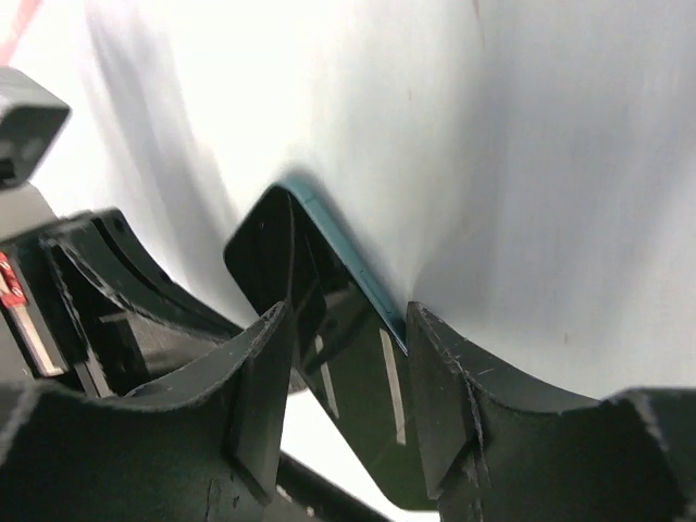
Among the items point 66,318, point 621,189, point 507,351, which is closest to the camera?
point 621,189

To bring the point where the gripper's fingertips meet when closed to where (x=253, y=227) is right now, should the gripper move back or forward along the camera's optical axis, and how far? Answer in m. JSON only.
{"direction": "forward", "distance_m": 0.026}

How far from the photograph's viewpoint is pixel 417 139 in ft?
0.407

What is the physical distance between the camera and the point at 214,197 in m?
0.203

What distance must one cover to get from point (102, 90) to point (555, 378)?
0.864 feet

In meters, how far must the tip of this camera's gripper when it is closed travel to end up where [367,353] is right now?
0.022

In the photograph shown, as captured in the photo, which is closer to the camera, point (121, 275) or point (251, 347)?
point (251, 347)

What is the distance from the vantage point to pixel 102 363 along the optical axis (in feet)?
0.547

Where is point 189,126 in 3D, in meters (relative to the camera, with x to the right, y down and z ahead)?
(-0.075, -0.063, 0.195)

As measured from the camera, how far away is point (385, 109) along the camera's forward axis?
0.127 metres

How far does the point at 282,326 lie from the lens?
0.125 metres

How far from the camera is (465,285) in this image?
13.2 centimetres

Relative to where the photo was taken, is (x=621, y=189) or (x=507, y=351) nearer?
(x=621, y=189)

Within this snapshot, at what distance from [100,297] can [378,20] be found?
0.145 meters

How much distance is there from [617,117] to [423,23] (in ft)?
0.174

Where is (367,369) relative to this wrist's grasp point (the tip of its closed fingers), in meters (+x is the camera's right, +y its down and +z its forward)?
(0.007, 0.024, 0.015)

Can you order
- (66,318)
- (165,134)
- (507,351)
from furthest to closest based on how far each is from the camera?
(165,134)
(66,318)
(507,351)

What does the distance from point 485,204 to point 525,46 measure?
0.040 m

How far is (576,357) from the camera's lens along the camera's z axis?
118 millimetres

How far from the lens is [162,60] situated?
0.189 meters

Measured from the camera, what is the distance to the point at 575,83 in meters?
0.094

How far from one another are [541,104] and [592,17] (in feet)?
0.063

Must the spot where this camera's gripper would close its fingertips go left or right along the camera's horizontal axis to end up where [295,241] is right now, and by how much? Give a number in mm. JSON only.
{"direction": "left", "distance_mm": 21}

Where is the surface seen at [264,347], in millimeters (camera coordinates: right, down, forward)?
(-21, 20, 102)

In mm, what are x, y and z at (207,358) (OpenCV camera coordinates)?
(-33, 22, 97)

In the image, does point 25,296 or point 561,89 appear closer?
point 561,89

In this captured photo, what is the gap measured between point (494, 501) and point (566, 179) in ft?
0.244
